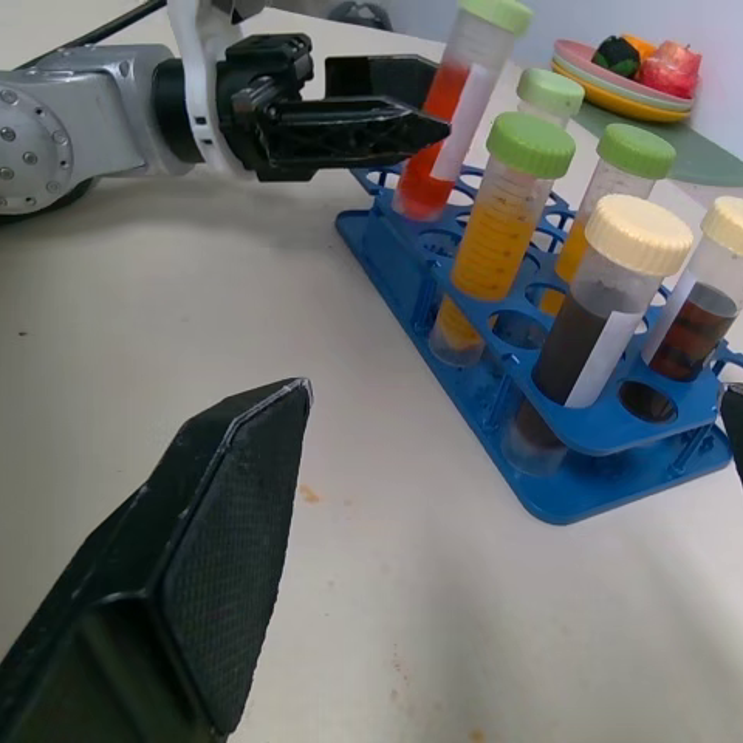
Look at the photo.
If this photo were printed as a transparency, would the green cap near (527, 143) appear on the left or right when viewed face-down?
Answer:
left
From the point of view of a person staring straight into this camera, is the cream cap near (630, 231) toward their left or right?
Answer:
left
